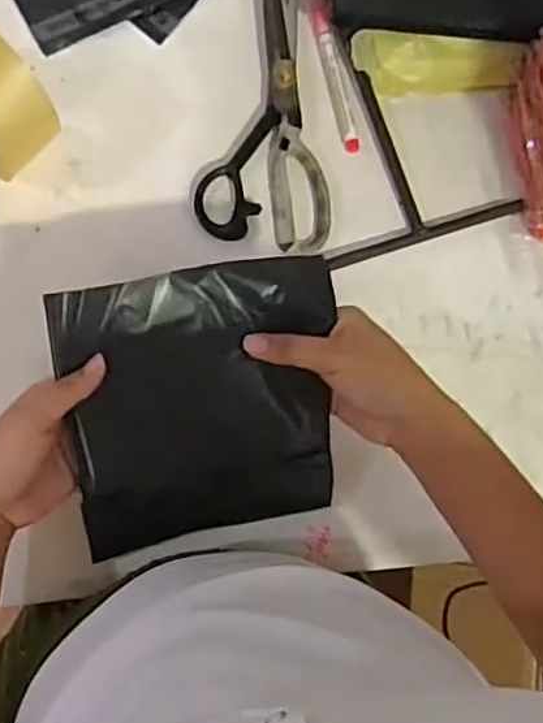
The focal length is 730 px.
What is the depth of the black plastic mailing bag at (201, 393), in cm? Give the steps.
Opposite edges: (52, 369), (337, 316)
Real size ≈ 18.4 cm
Size in pixels = sqrt((337 - 52)^2 + (369 - 316)^2) = 290 px
Depth = focal length * real size / size in pixels = 730 * 18.4 / 290 = 46.3 cm
